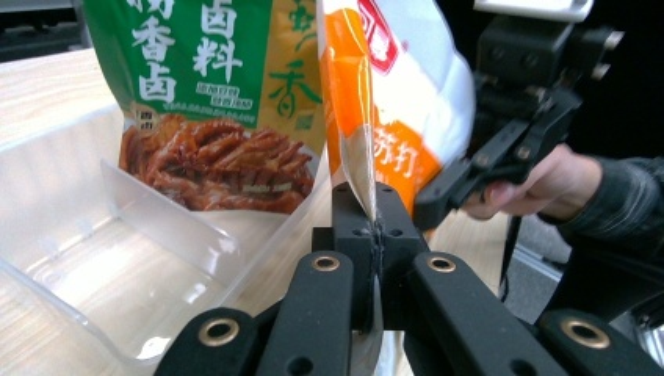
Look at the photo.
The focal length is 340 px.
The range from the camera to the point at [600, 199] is 28cm.
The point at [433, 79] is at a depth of 17cm.
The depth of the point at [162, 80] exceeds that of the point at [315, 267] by 15cm.
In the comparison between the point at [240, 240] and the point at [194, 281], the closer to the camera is the point at [194, 281].
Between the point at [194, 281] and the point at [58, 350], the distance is 9cm.
